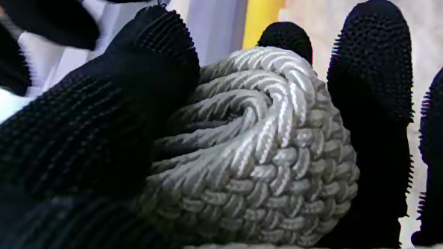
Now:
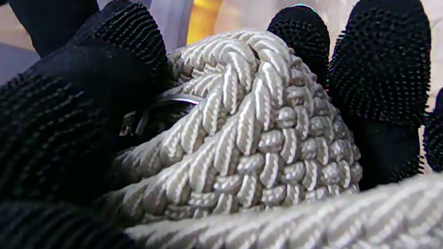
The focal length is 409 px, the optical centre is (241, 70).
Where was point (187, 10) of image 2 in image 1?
out of view
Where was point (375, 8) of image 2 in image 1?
on the gripper
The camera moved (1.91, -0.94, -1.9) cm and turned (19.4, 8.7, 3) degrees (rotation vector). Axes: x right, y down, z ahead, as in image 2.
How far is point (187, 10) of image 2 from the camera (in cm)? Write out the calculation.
Same point in image 1: out of view, so can't triangulate
Depth ≈ 90.6 cm
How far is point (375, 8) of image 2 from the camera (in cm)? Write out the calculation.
Same point in image 1: it moves with the camera, so can't triangulate
Depth ≈ 9.4 cm
